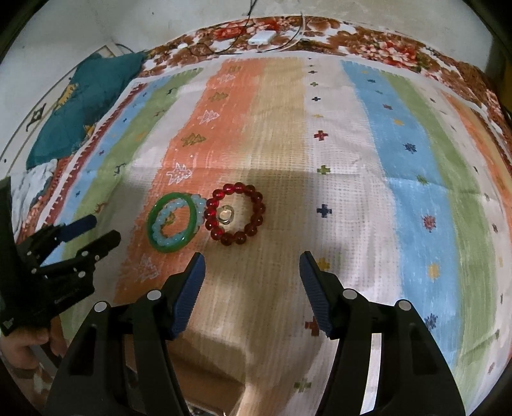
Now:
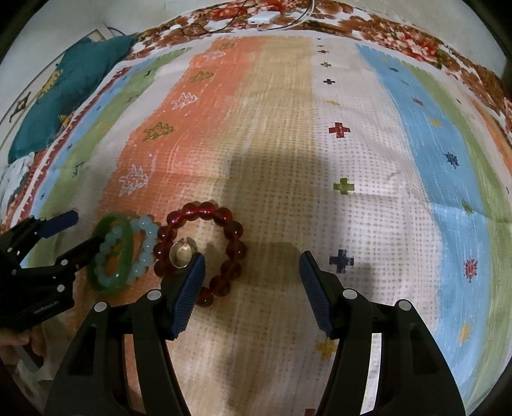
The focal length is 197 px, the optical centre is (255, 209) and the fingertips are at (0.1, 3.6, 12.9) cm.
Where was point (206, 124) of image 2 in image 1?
[230, 135]
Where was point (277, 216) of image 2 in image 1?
[282, 187]
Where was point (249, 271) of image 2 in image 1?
[268, 220]
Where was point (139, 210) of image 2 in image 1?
[187, 192]
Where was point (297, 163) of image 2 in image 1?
[293, 158]
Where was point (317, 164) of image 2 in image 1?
[306, 158]
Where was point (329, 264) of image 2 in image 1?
[317, 212]
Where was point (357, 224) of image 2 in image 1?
[332, 189]
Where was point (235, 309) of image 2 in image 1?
[260, 243]
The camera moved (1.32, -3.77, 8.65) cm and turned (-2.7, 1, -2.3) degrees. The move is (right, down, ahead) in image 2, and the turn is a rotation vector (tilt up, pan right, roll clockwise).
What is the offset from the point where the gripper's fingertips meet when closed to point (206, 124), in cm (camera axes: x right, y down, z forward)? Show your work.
Same point in image 1: (230, 135)
Lens distortion: too large to triangulate
Depth by eye ≈ 18.8 cm
Right of the camera ≈ -5.1 cm
Down from the camera ≈ -8.8 cm
Offset = (right, down, depth) − fingertips = (-5.1, -8.8, 18.8) − (0.1, 3.6, 12.9) = (-5.2, -12.4, 5.9) cm
Between the fingers? no
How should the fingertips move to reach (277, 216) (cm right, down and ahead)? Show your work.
Same point in image 1: (282, 187)
Lens distortion: small
Without the rotation = (282, 187) rotated by (2.7, -1, 2.3) degrees = (280, 179)
Disparity in y = 179 − 216 = -37 px
Pixels from centre = 179 − 209 = -30 px
Depth = (focal length × move down − pixels from centre × move ahead) / disparity = (197 × (-3.77) − (-30) × 8.65) / (-37) = (-742.69 − (-259.5)) / (-37) = -483.19 / (-37) = 13.1 cm
Right of the camera = (x − centre x) × depth / focal length = (277 − 255) × 13.1 / 197 = 1.5 cm
Down from the camera = (y − centre y) × depth / focal length = (216 − 209) × 13.1 / 197 = 0.5 cm
Offset = (right, down, depth) − fingertips = (1.5, 0.5, 13.1) − (0.1, 3.6, 12.9) = (1.4, -3.1, 0.2) cm
Between the fingers? no
